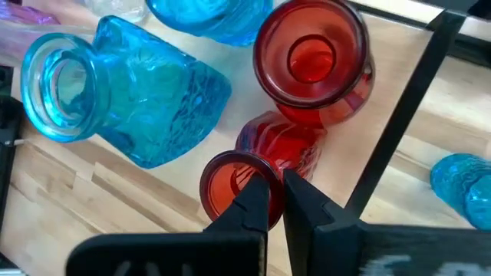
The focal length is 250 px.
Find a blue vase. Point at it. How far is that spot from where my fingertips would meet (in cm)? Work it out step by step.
Where the fingertips would meet: pixel (274, 181), depth ≈ 10.9 cm
Blue vase: pixel (120, 88), depth ≈ 11.2 cm
Ahead = object depth - fingertip depth = 11.2 - 10.9 = 0.3 cm
Right of the fingertips ≈ -7.0 cm
Down from the fingertips ≈ -4.1 cm
Total distance = √(ahead² + right² + down²) = √(0.3² + (-7.0)² + (-4.1)²) = 8.1 cm
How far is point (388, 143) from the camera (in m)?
0.153
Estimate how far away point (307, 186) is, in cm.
8.6
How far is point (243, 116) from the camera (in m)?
0.213
